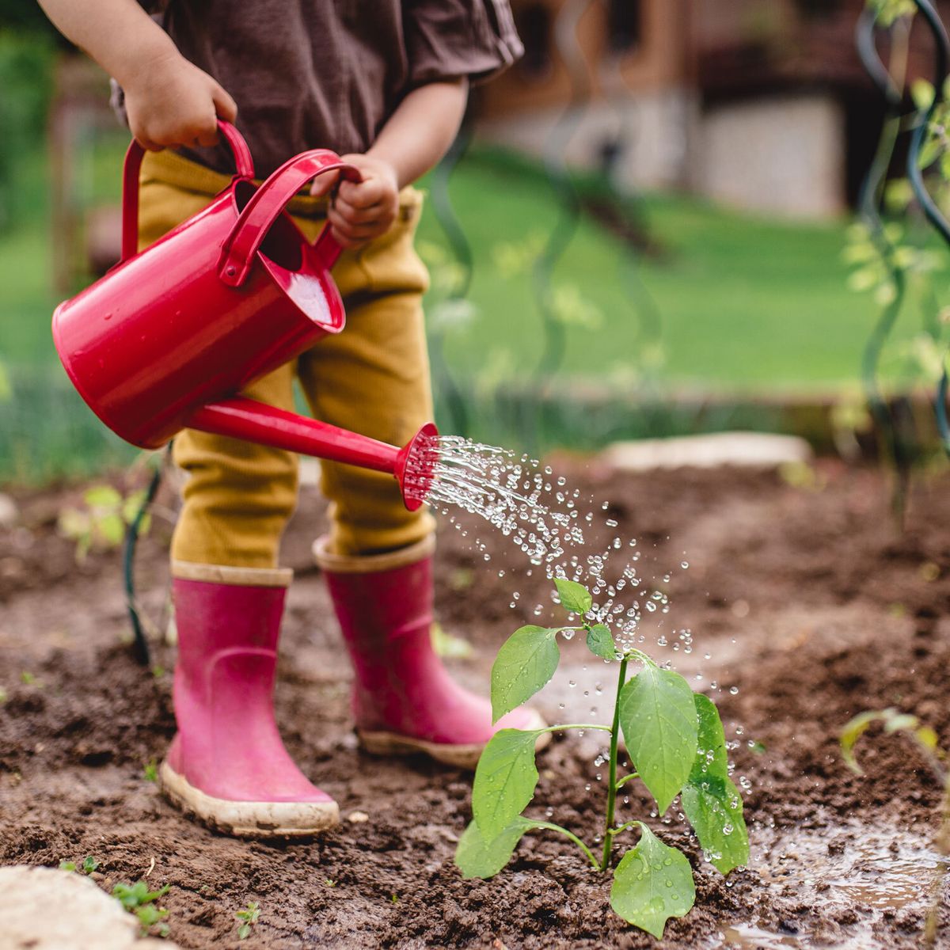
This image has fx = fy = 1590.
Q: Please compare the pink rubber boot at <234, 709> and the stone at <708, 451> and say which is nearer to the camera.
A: The nearer to the camera, of the pink rubber boot at <234, 709> and the stone at <708, 451>, is the pink rubber boot.
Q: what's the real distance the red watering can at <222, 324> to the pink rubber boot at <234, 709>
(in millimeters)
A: Between the red watering can at <222, 324> and the pink rubber boot at <234, 709>, the distance is 312mm.
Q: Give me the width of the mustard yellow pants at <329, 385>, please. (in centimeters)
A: The estimated width of the mustard yellow pants at <329, 385> is 20.7cm.
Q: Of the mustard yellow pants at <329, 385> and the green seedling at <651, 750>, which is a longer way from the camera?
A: Of the pair the mustard yellow pants at <329, 385> and the green seedling at <651, 750>, the one farther out is the mustard yellow pants.
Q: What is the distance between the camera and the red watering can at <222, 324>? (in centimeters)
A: The distance between the lens and the red watering can at <222, 324> is 111.9cm.
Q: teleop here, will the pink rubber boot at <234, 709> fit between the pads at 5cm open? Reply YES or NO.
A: NO
